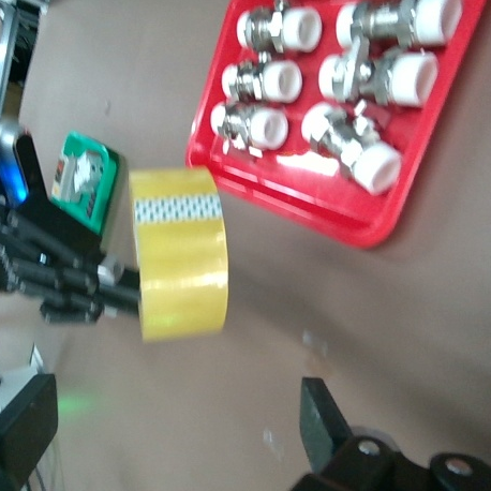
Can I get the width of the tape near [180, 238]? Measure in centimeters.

Looks like 5.7 cm.

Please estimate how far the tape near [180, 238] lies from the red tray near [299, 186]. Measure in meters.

Around 0.247 m.

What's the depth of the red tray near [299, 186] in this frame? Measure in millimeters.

Looks like 469 mm.

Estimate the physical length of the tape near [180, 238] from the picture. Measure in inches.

I make the tape near [180, 238] about 4.5 in.

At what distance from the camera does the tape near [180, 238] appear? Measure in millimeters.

It's 260 mm away.

